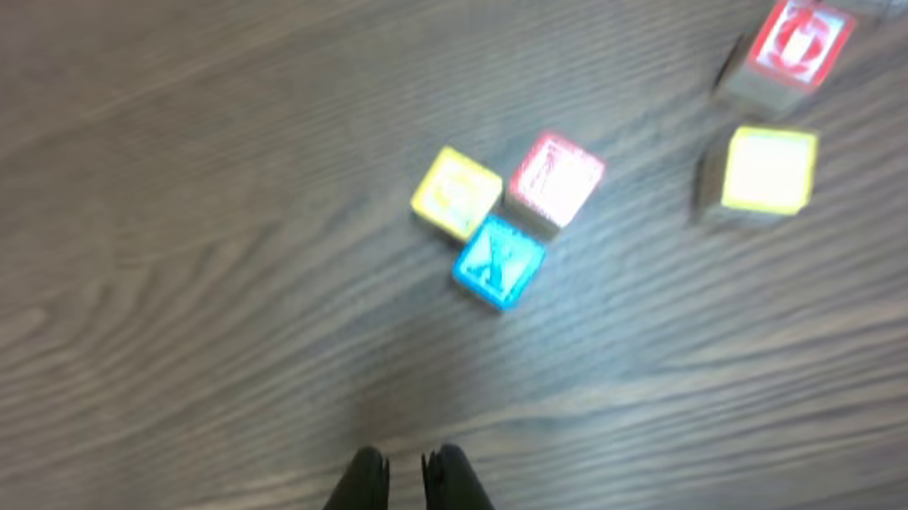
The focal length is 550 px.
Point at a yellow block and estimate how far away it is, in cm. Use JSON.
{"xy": [459, 190], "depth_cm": 23.1}
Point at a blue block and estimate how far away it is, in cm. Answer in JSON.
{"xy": [500, 260], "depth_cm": 22.7}
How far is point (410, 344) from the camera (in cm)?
26.1
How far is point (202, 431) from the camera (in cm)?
27.4
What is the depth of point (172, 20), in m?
0.29
